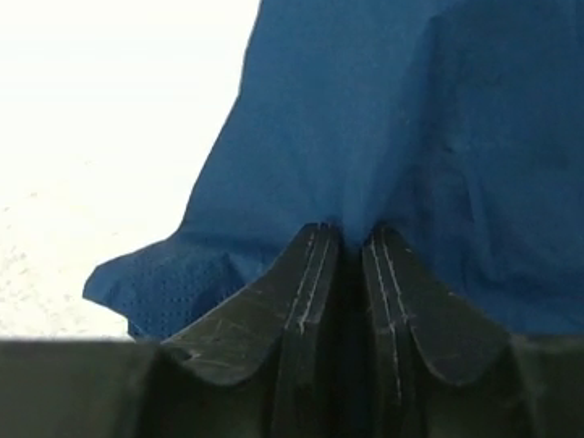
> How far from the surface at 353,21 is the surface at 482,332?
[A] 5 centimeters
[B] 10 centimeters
B
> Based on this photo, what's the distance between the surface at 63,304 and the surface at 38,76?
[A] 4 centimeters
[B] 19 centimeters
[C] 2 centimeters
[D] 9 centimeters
D
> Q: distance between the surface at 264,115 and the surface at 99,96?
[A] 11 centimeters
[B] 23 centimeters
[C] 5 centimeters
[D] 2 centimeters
A
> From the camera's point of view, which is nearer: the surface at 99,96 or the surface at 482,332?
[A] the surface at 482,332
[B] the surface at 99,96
A
